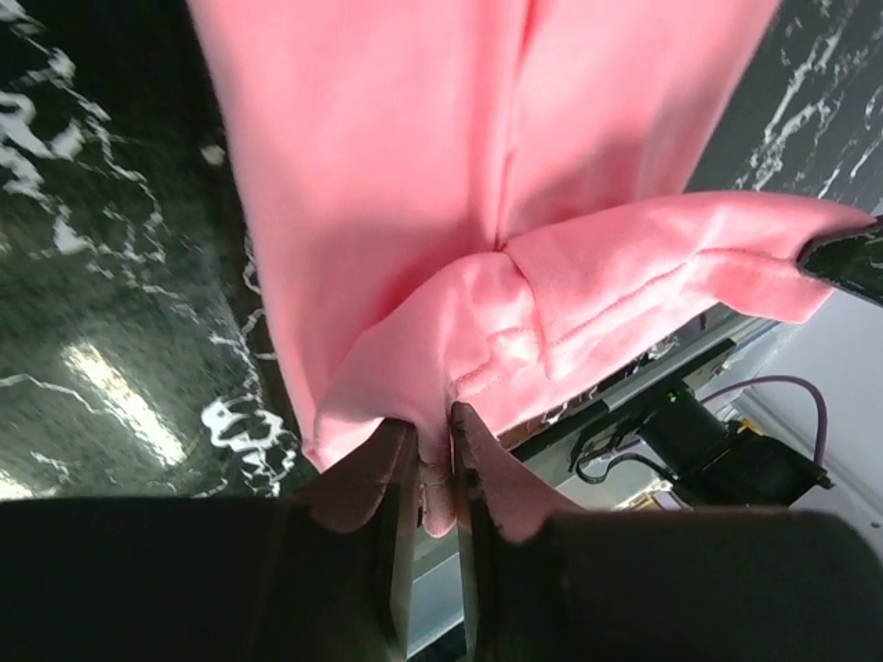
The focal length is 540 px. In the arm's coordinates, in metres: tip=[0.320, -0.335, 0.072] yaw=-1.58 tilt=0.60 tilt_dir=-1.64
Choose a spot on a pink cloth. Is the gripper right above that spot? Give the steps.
Pink cloth: pixel (464, 171)
Spot straight below the gripper: (356, 302)
Gap right in the picture ≈ 0.041 m
Gap up in the picture ≈ 0.034 m
Picture right, in the arm's axes = (cos(yaw), sin(yaw)) = (cos(-1.58), sin(-1.58)) = (-0.009, -1.000)
Picture up, in the arm's axes = (-sin(yaw), cos(yaw)) = (1.000, -0.009)
Move = gap right × picture right + gap up × picture up = 0.041 × (-0.009, -1.000) + 0.034 × (1.000, -0.009) = (0.034, -0.041) m
Goal = tip + move = (0.320, -0.335) + (0.034, -0.041) = (0.354, -0.376) m
Distance to move = √(0.034² + (-0.041)²) = 0.053 m
Lined up (within 0.02 m)? 0.053 ≥ 0.02, so no
